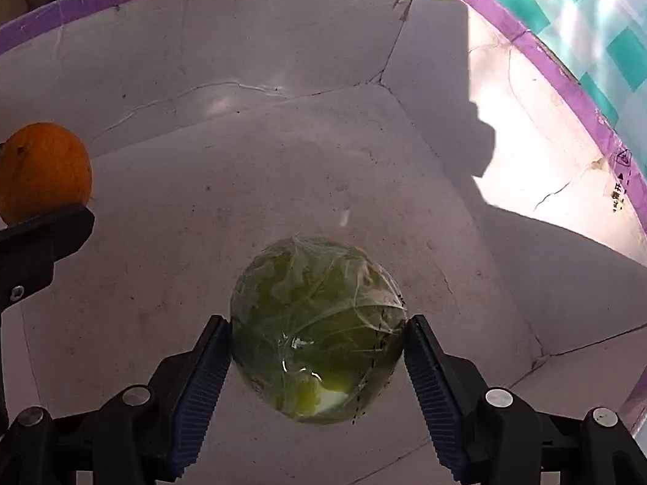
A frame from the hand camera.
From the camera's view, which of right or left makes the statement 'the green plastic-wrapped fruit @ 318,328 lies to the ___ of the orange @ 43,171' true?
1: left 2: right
2
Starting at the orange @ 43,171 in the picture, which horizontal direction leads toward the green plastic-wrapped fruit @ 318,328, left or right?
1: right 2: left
1
